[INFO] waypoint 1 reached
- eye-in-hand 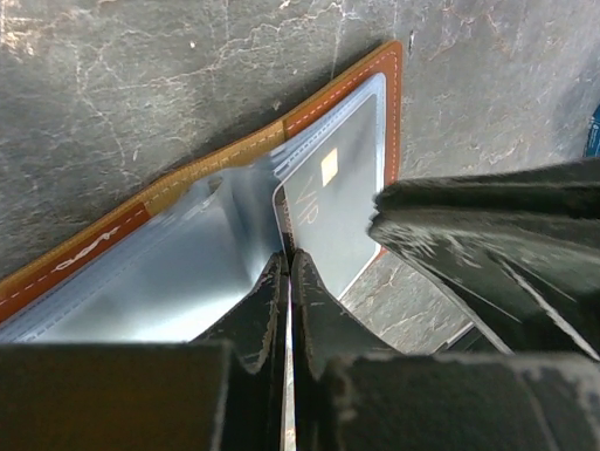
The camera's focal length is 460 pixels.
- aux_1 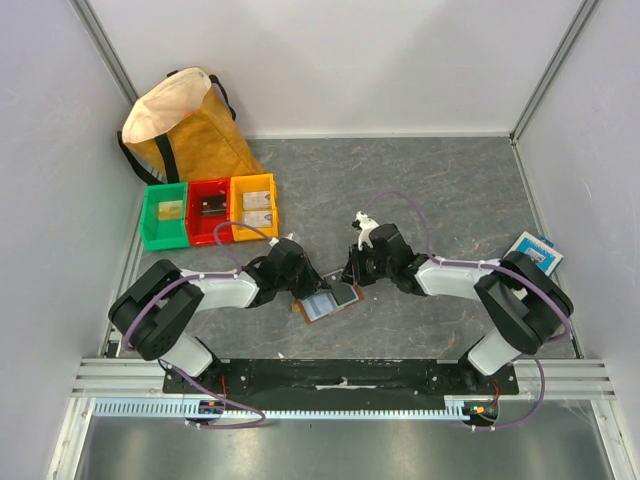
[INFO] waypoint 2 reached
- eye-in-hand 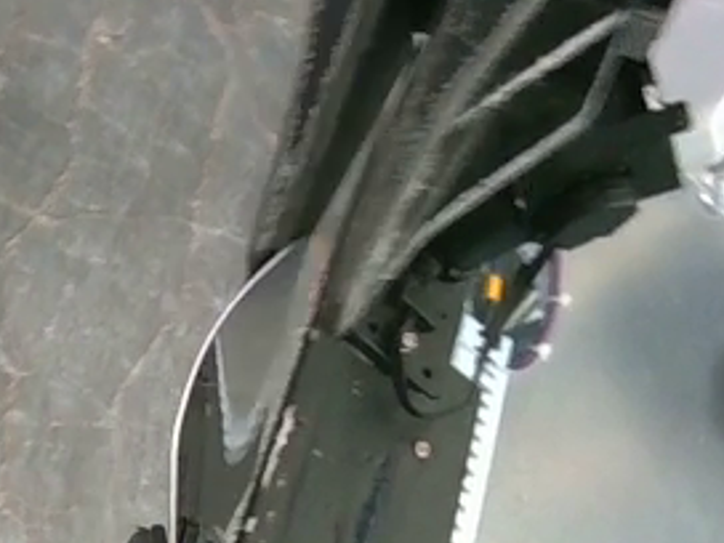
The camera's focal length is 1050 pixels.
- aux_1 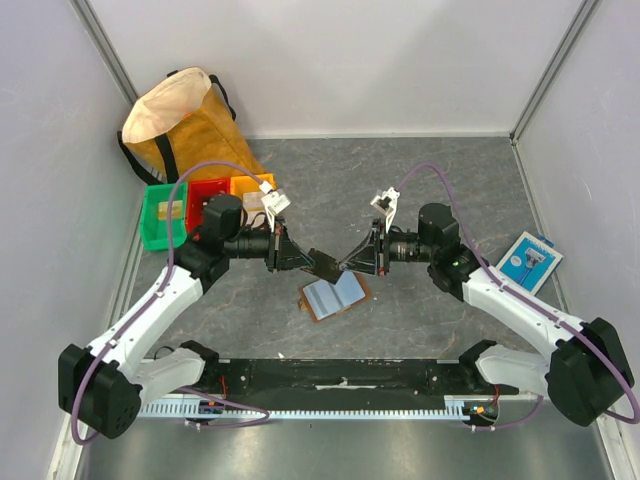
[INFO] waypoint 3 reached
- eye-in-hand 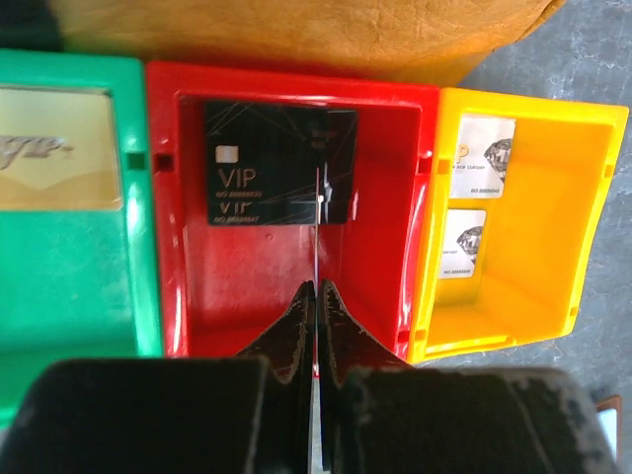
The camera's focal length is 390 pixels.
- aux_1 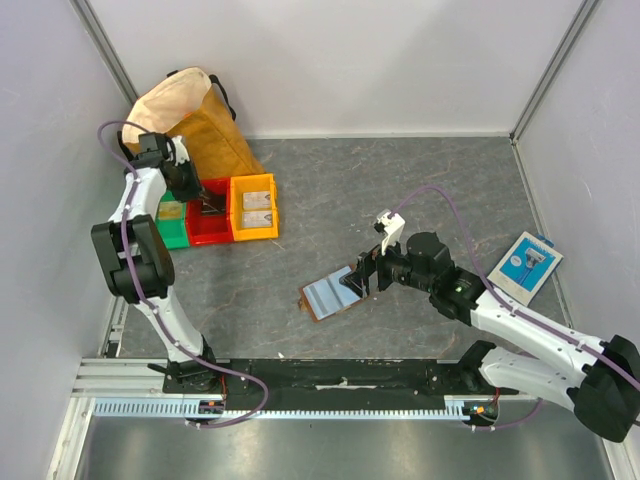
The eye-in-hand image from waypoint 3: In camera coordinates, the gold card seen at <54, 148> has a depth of 7 inches.
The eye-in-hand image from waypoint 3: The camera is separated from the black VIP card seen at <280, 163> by 9 inches.
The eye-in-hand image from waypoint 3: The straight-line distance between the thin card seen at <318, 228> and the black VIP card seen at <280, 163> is 2 inches.
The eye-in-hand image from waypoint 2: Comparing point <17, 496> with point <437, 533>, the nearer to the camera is point <17, 496>.
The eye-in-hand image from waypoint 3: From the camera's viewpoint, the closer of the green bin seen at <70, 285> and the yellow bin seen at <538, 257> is the green bin.
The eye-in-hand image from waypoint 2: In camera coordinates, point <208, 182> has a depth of 19 inches.
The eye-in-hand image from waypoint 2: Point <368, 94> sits 7 inches from the camera.
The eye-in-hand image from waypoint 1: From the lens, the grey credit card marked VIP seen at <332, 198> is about 6 inches away.
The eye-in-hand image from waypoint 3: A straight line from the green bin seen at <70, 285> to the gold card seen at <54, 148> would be 3 inches long.
